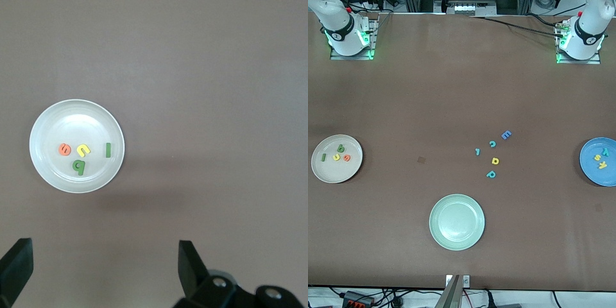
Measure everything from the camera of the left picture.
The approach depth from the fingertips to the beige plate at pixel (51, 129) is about 38.2 centimetres.
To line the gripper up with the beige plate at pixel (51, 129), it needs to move 14.1 centimetres left.
